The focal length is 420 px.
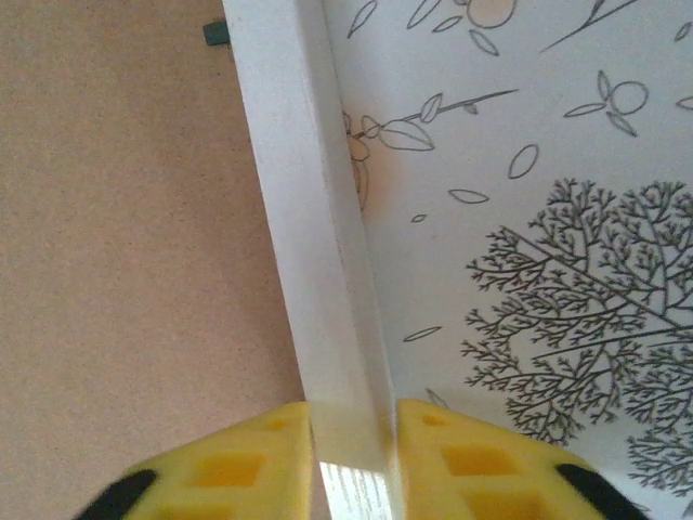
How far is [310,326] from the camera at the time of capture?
9.1 cm

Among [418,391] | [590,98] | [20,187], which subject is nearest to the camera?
[590,98]

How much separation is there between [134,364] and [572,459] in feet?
0.385

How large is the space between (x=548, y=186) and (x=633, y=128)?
17 millimetres

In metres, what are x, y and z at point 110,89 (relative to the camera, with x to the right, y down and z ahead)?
(-0.064, -0.046, 0.113)

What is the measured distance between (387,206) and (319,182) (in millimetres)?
18

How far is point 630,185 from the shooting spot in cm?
7.8

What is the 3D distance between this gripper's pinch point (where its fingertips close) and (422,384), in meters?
0.018

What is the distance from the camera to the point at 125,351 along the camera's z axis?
128 mm

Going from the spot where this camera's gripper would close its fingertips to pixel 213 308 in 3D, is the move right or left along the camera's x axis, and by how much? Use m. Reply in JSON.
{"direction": "left", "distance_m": 0.038}

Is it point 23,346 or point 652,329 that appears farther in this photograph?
point 23,346

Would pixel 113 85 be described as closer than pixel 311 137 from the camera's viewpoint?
No

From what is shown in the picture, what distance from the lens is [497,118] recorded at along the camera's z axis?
0.273 feet

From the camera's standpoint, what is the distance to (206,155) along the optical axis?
0.349ft

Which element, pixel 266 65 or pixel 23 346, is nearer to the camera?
pixel 266 65

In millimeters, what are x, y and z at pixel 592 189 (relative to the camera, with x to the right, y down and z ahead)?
(46, -13, 80)

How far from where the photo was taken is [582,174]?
80 millimetres

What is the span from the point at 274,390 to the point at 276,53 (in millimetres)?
81

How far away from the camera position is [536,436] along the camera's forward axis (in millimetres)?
91

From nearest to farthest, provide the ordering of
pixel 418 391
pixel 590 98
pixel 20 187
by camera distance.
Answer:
pixel 590 98 → pixel 418 391 → pixel 20 187

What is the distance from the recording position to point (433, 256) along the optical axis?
9.2 centimetres

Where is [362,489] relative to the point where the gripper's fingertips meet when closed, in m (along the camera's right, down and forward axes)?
(0.002, 0.016, 0.001)

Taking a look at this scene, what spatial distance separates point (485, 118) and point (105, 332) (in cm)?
12.2

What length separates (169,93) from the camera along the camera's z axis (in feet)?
0.351

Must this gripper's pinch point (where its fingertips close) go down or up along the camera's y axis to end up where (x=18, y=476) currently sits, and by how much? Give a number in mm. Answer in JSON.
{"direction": "down", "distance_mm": 45}

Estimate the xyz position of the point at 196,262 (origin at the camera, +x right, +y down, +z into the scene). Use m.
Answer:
(-0.041, 0.001, 0.113)

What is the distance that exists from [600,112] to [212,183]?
0.285 ft
